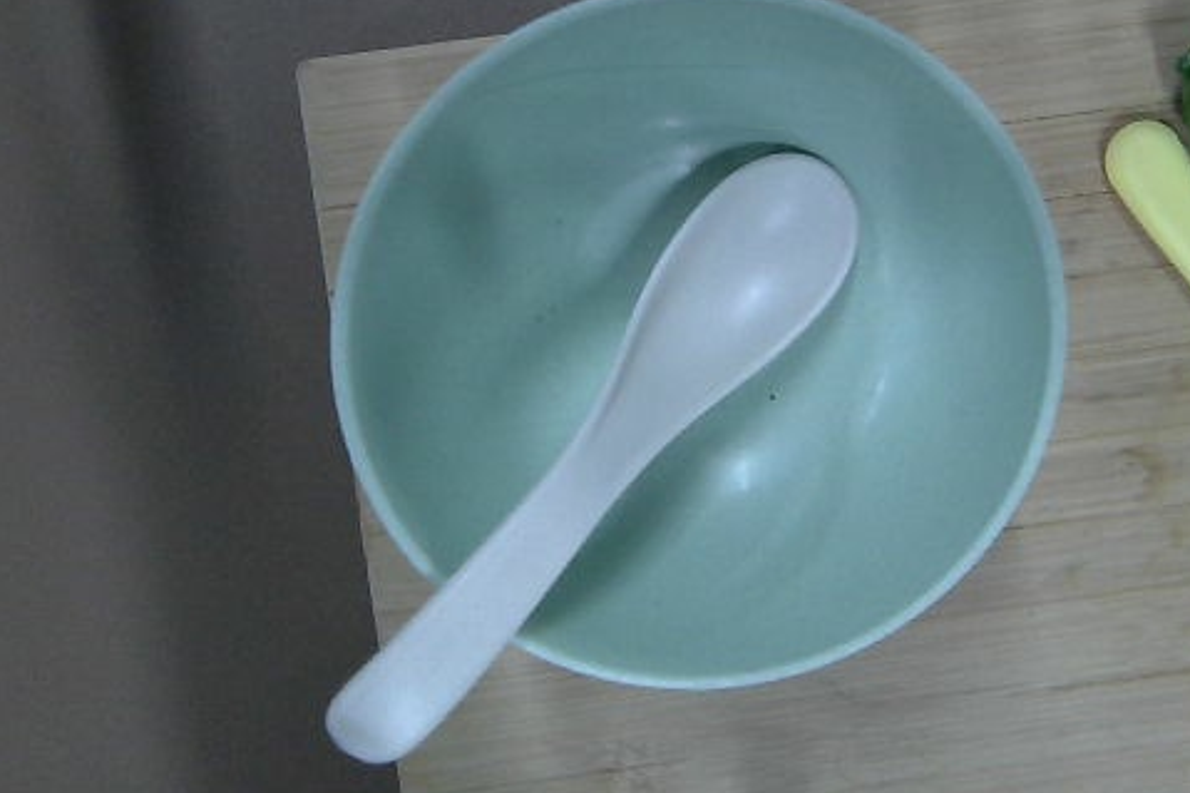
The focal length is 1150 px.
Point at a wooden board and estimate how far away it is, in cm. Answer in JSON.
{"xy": [1057, 692], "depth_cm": 32.4}
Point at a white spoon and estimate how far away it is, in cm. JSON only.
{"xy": [751, 267], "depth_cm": 24.8}
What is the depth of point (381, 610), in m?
0.318
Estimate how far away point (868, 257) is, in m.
0.257
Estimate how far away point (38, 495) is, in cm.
32.7
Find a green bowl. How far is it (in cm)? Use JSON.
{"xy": [850, 481], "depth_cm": 25.6}
